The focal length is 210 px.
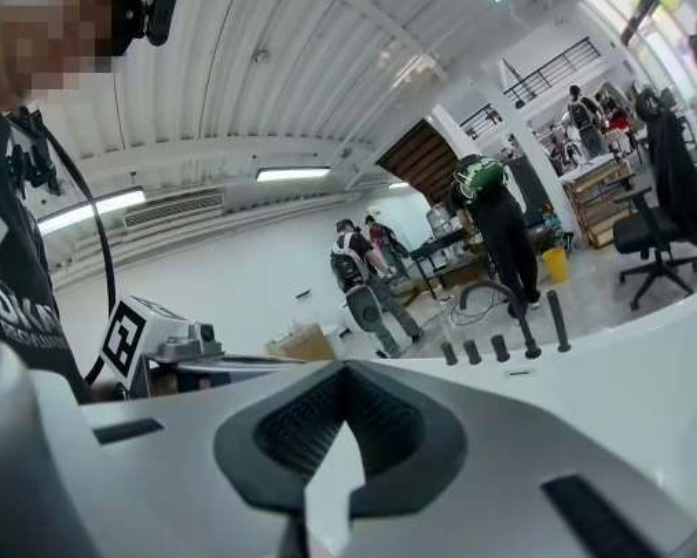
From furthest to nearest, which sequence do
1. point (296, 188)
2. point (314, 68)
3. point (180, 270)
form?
point (296, 188)
point (180, 270)
point (314, 68)

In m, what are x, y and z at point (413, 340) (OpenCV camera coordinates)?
(0.715, 0.686, 2.221)

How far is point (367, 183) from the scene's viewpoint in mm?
4112

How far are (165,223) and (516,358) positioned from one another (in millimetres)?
3259

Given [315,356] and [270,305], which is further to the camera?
[270,305]

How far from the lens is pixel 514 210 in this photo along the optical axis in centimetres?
128.2

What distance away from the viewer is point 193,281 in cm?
258.0

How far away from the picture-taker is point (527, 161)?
199.5 cm

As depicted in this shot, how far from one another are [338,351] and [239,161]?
2901 millimetres

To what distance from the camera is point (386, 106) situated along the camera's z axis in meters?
2.31

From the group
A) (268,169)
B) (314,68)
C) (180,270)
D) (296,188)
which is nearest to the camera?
(314,68)

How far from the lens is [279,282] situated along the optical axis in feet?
10.96

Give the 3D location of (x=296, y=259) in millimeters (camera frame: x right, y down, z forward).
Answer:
(-933, -349, 3601)

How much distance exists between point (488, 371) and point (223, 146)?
2.56 metres

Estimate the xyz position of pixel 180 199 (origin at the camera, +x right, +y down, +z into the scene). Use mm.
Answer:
(-1990, -899, 1926)

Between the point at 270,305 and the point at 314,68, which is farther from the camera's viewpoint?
the point at 270,305

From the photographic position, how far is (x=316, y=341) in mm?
2624

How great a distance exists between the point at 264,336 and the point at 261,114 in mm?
2908

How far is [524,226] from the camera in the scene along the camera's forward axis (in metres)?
1.32

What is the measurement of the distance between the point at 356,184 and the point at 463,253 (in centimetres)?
248.7

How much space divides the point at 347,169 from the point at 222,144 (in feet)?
7.44

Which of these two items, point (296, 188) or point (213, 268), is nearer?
point (213, 268)

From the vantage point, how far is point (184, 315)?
2422 millimetres
